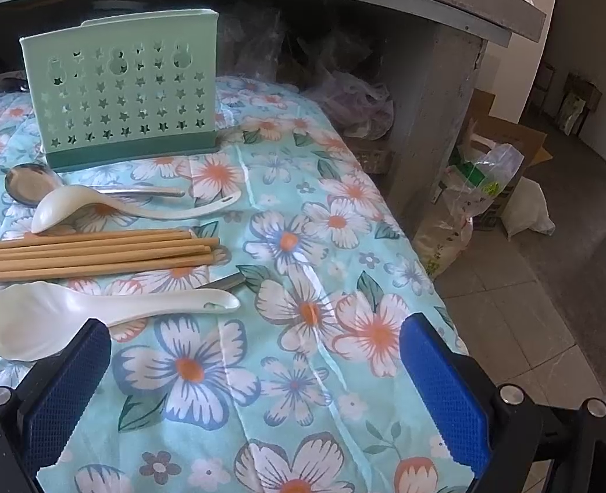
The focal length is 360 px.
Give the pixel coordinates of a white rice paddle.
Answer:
(82, 312)

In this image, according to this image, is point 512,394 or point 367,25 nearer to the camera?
point 512,394

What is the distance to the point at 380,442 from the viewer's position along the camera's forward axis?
17.5 cm

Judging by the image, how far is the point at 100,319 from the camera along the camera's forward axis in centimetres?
18.7

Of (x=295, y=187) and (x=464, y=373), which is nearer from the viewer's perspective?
(x=464, y=373)

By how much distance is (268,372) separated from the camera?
0.20 meters

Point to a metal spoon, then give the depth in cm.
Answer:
(29, 182), 24.9 cm

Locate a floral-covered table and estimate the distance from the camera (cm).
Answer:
[314,390], 19.4 cm

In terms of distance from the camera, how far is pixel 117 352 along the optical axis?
0.17 metres

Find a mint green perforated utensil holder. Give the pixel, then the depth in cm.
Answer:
(125,96), 28.1 cm

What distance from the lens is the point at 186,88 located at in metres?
0.30

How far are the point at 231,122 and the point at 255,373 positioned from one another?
311 mm

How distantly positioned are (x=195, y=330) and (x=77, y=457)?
100 mm

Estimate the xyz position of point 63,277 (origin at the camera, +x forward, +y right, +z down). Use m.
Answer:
(0.202, -0.160, 0.024)

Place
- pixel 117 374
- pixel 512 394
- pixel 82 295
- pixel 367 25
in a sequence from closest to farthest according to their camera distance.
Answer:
pixel 512 394 → pixel 117 374 → pixel 82 295 → pixel 367 25

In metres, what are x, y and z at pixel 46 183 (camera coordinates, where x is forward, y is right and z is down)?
(0.260, -0.231, -0.055)

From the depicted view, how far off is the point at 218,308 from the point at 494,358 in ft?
3.00

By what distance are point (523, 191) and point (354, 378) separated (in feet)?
4.69

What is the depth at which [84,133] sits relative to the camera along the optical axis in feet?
0.93

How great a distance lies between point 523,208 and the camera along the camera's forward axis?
1.30 metres

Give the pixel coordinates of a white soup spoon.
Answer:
(117, 206)

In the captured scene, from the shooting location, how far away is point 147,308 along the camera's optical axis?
19.8cm
